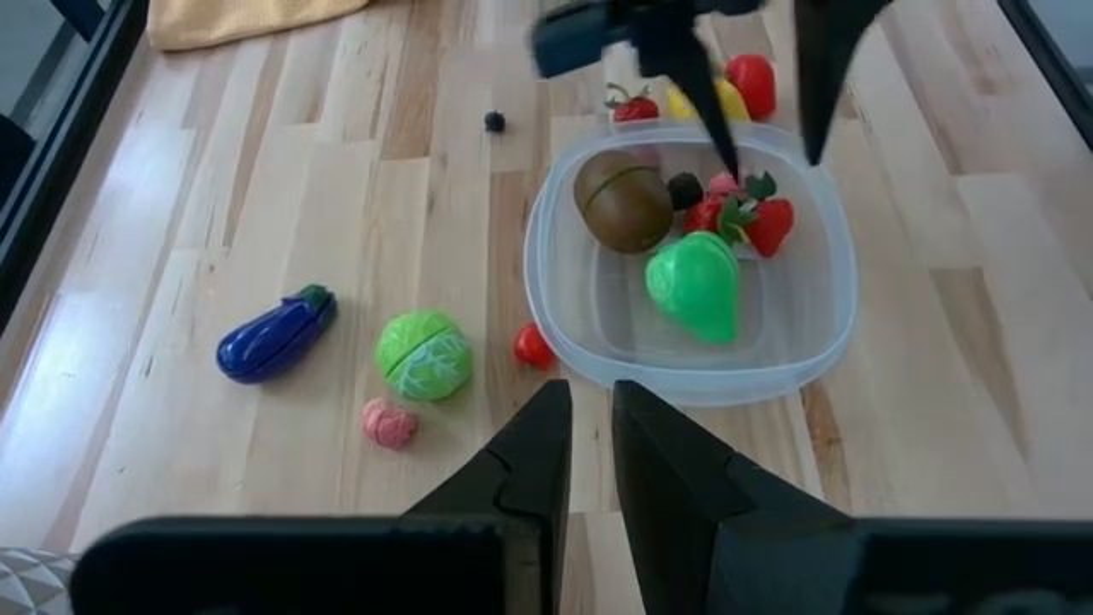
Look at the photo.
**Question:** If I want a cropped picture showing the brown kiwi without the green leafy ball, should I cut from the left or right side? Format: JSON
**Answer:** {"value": "left"}

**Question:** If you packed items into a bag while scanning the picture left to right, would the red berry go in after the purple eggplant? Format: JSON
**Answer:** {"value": "yes"}

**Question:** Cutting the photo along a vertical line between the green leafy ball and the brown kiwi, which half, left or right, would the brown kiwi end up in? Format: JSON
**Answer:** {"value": "right"}

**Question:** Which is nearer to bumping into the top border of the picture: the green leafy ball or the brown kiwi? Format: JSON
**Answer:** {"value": "the brown kiwi"}

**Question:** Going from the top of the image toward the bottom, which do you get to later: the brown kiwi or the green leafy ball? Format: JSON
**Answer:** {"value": "the green leafy ball"}

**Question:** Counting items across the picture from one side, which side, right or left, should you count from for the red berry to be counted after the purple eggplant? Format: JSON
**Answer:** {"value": "left"}

